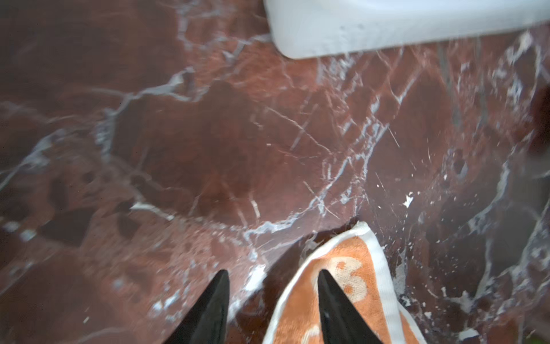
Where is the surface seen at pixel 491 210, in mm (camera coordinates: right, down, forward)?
(242, 40, 214)

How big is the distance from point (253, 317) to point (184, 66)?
18.6cm

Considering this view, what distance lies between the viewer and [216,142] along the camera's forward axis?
145 mm

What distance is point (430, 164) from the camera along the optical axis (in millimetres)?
193

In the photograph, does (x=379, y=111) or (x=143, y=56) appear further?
(x=379, y=111)

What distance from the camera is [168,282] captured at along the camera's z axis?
0.453ft

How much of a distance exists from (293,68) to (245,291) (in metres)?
0.17

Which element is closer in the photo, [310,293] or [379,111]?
[310,293]

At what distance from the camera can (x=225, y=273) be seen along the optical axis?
0.297 ft

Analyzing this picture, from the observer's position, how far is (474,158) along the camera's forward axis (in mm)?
207

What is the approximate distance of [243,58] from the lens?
149mm

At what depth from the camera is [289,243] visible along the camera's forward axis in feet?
0.52

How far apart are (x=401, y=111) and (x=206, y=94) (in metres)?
0.18

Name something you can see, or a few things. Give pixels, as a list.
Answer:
- white basket (387,26)

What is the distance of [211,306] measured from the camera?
0.07 m

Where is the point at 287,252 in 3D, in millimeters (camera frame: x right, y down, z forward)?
(11, 63, 159)

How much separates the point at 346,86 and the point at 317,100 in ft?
0.10
